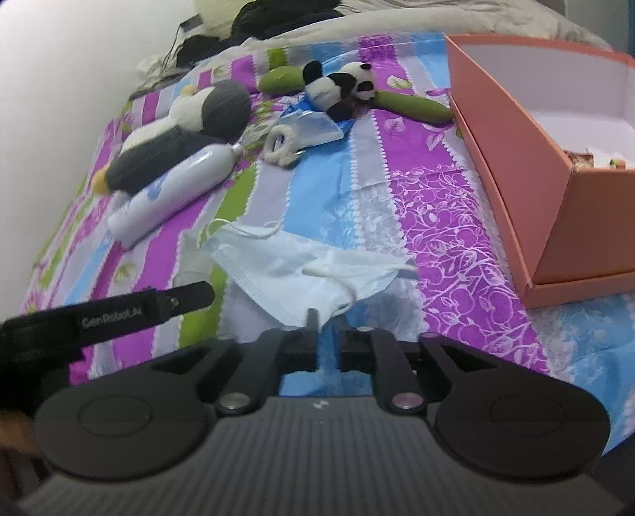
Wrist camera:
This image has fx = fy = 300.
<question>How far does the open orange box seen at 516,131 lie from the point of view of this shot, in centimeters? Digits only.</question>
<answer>14.4</answer>
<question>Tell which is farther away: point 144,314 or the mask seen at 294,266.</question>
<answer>mask seen at 294,266</answer>
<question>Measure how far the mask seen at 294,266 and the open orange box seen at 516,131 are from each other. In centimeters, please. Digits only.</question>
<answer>17.3</answer>
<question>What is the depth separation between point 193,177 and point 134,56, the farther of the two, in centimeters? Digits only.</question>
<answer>95.5</answer>
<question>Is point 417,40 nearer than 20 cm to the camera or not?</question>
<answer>no</answer>
